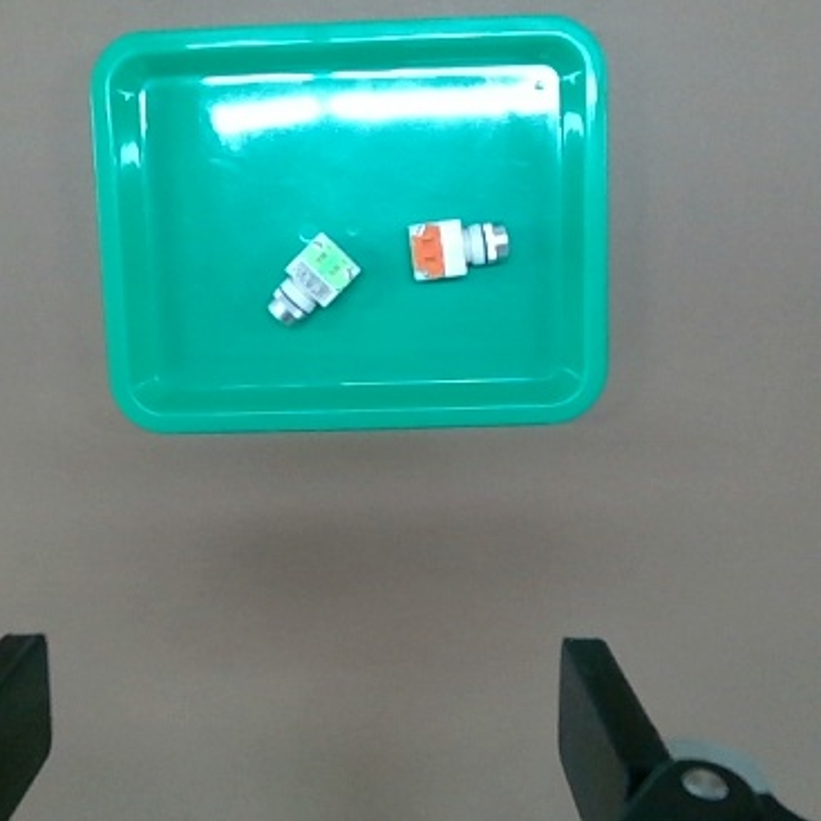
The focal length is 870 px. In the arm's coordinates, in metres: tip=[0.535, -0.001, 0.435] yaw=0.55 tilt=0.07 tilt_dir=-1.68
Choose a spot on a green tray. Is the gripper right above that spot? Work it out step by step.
Green tray: at (352, 406)
Where the gripper would land: (375, 329)
Gap right in the image: about -0.015 m
Gap up in the image: about -0.048 m
Image right, in the arm's axes = (cos(yaw), sin(yaw)) = (cos(0.55), sin(0.55)) = (0.853, 0.523)
Image up, in the arm's axes = (-sin(yaw), cos(yaw)) = (-0.523, 0.853)
Move = gap right * image right + gap up * image up = -0.015 * (0.853, 0.523) + (-0.048) * (-0.523, 0.853) = (0.012, -0.049) m
Goal = tip + move = (0.535, -0.001) + (0.012, -0.049) = (0.547, -0.050) m
Distance to move = sqrt(0.012^2 + (-0.049)^2) = 0.050 m
Lined up (within 0.02 m)? 0.050 >= 0.02, so no
